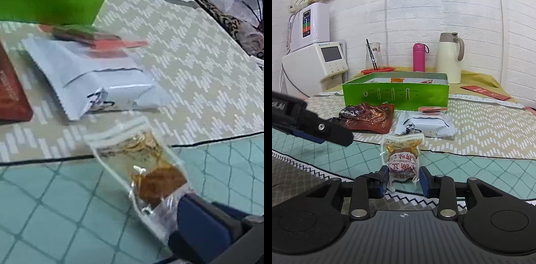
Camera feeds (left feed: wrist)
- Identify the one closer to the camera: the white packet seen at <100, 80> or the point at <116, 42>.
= white packet seen at <100, 80>
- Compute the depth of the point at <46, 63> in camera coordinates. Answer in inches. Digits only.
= 10.4
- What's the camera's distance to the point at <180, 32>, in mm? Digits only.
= 479
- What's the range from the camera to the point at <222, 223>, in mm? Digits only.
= 113
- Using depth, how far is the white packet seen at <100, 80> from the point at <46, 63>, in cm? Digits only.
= 4.2
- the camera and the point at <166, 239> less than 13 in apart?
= yes
